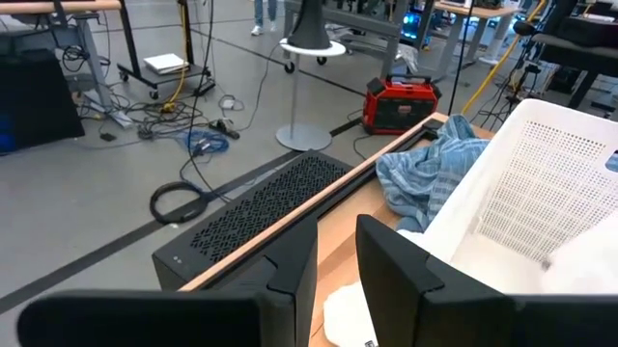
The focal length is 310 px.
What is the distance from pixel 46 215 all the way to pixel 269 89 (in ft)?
7.162

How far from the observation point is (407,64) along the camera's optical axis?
307.9 cm

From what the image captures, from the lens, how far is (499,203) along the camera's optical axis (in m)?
0.465

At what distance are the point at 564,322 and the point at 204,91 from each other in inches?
128.91

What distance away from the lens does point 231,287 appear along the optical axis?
60 millimetres

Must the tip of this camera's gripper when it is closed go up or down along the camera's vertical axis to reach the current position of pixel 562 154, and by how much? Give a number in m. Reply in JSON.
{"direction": "up", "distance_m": 0.047}

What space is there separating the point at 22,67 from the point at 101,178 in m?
0.761

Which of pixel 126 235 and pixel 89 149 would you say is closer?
pixel 126 235

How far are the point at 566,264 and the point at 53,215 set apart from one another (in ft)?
6.595

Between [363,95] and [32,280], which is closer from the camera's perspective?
[32,280]

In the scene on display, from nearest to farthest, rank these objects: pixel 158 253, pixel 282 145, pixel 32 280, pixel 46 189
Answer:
pixel 158 253, pixel 32 280, pixel 46 189, pixel 282 145

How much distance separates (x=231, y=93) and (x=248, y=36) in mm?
1847

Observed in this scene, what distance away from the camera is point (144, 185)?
1818 millimetres

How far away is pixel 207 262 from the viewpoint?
0.682 meters

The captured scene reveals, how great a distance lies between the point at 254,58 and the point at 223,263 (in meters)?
3.890

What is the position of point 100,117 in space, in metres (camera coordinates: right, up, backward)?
(-1.620, 0.457, -2.380)

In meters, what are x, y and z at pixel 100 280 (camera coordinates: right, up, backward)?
(-0.891, -0.438, -1.307)

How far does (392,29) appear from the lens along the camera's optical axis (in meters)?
2.671

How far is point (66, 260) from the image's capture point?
4.470 feet

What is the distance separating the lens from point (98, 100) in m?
2.500

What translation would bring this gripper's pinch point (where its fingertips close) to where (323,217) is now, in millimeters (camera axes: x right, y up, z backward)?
(8, -48, -405)

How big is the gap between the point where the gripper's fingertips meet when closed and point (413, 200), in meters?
0.412

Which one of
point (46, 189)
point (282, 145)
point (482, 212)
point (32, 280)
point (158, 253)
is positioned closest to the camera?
point (482, 212)

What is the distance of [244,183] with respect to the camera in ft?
6.330

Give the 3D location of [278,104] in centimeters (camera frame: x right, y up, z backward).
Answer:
(-31.3, 68.0, -295.3)

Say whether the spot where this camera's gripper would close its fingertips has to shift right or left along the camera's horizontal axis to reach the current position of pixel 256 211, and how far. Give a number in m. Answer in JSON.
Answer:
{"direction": "left", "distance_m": 0.156}

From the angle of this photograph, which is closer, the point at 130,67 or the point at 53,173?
the point at 53,173
